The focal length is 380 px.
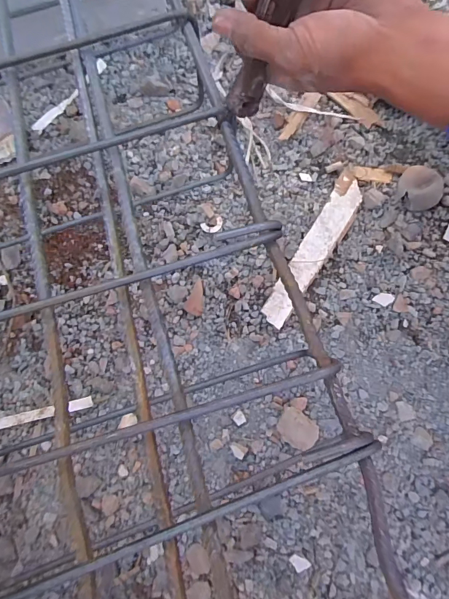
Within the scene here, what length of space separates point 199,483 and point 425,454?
32.1 cm

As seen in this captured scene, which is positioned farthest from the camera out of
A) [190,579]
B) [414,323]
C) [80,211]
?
[80,211]

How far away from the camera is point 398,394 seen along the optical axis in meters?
0.472

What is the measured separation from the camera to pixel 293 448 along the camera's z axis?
0.455 meters

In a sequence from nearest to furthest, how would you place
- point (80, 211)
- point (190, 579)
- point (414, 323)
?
point (190, 579) < point (414, 323) < point (80, 211)

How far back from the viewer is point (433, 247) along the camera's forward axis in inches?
20.32

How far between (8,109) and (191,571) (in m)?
0.674

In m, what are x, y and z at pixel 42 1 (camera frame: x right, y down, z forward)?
(-0.251, -0.411, 0.514)

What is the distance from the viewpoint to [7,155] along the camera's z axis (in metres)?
0.558

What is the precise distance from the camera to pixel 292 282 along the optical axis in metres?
0.291

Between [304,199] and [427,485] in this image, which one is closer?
[427,485]

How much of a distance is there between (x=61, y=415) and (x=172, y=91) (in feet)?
1.709

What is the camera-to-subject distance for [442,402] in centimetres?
46.8

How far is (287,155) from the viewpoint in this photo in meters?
0.561

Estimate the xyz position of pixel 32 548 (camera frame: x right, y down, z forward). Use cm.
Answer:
(-21.9, 28.4, 44.4)

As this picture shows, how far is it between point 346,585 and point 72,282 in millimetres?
484

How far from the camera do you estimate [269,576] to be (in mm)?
429

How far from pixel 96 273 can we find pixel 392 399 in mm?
416

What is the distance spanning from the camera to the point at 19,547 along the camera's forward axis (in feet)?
1.465

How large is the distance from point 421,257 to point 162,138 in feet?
1.337

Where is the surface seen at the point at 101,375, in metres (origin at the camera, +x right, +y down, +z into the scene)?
(-0.155, 0.095, 0.483)

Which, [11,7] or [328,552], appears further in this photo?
[11,7]

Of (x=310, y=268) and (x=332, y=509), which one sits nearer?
(x=332, y=509)
